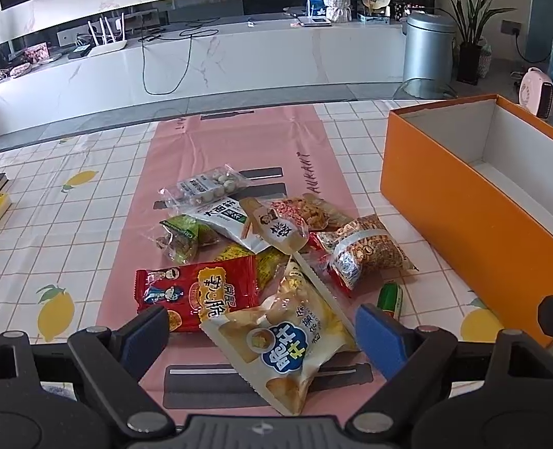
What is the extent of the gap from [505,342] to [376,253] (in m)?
0.271

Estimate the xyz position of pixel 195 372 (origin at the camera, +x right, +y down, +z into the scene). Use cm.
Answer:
(-6.8, 12.7, 30.7)

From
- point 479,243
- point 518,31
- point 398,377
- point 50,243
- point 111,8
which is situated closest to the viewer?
point 398,377

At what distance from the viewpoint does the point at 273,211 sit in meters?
0.428

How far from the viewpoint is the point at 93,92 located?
169.8 cm

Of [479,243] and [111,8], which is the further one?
[111,8]

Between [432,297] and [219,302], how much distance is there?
0.211m

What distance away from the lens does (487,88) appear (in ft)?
6.038

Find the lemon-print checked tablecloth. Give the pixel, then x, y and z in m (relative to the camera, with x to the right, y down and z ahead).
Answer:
(19, 231), at (-0.375, 0.011, 0.470)

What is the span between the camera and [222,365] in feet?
1.027

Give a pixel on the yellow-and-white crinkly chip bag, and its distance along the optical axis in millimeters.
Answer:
[281, 339], 285 millimeters

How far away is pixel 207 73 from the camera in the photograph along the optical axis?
1739 mm

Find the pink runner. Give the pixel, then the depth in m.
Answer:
(240, 149), 0.594 m

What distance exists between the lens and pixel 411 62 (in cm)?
167.5

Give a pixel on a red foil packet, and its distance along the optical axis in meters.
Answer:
(199, 290), 0.353 meters

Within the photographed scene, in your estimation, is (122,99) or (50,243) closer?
(50,243)

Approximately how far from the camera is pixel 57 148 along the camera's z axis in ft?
2.140

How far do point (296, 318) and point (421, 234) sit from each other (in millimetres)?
222

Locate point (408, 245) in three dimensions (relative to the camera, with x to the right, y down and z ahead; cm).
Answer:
(15.0, 2.4, 41.9)

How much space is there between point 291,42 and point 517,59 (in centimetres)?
164.3

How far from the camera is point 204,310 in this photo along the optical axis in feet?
1.104
